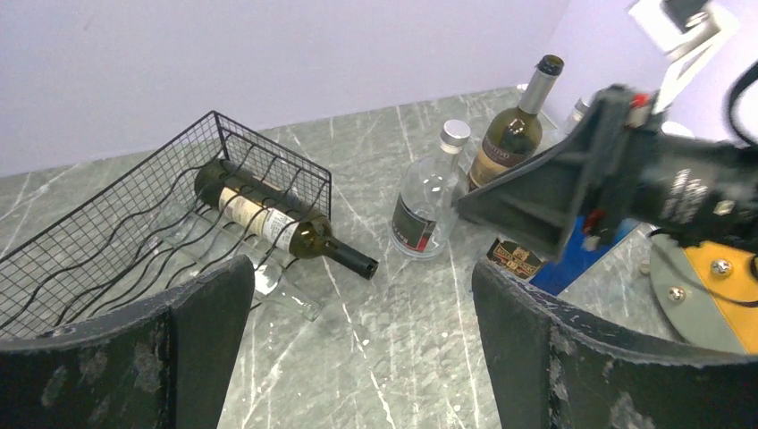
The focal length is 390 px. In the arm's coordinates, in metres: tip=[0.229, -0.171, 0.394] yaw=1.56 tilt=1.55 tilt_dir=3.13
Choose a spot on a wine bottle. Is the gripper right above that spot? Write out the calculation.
Wine bottle: pixel (511, 138)
Where the gripper would land: below the image
Error right in the image ≈ 0.214 m
Error up in the image ≈ 0.331 m
Image right, in the arm's axes = (cos(yaw), sin(yaw)) = (cos(1.56), sin(1.56)) = (0.011, 1.000)
Image up, in the arm's axes = (-sin(yaw), cos(yaw)) = (-1.000, 0.011)
Move = error right · image right + error up · image up = 0.214 · (0.011, 1.000) + 0.331 · (-1.000, 0.011) = (-0.329, 0.218) m
Target = tip + move = (0.229, -0.171) + (-0.329, 0.218) = (-0.100, 0.047) m
Distance to move = √((-0.329)² + 0.218²) = 0.395 m
Lined up (within 0.02 m)? 0.395 ≥ 0.02, so no
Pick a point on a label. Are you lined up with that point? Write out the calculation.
Label: pixel (411, 227)
Where the gripper would land: below the image
Error right in the image ≈ 0.095 m
Error up in the image ≈ 0.247 m
Image right, in the arm's axes = (cos(yaw), sin(yaw)) = (cos(1.56), sin(1.56)) = (0.011, 1.000)
Image up, in the arm's axes = (-sin(yaw), cos(yaw)) = (-1.000, 0.011)
Move = error right · image right + error up · image up = 0.095 · (0.011, 1.000) + 0.247 · (-1.000, 0.011) = (-0.246, 0.098) m
Target = tip + move = (0.229, -0.171) + (-0.246, 0.098) = (-0.017, -0.073) m
Distance to move = √((-0.246)² + 0.098²) = 0.265 m
Lined up (within 0.02 m)? 0.265 ≥ 0.02, so no
